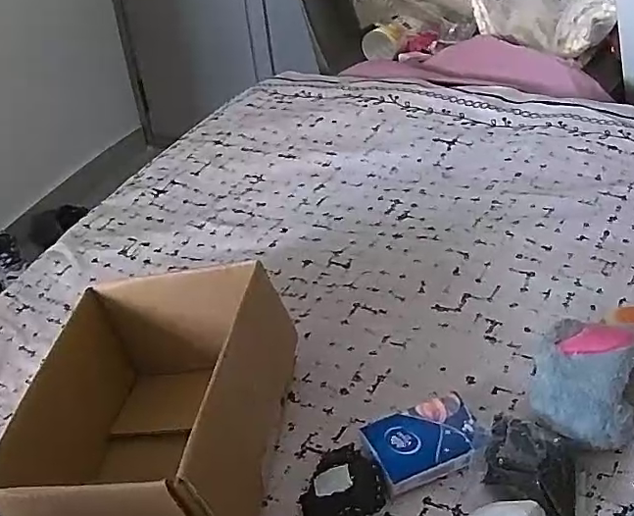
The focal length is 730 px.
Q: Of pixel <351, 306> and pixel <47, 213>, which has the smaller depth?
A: pixel <351, 306>
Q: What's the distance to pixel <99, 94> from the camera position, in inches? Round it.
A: 76
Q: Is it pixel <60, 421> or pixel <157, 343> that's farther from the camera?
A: pixel <157, 343>
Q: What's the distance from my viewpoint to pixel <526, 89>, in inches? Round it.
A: 37
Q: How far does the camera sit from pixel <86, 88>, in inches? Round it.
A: 74
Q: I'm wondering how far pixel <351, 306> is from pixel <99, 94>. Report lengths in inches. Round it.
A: 61
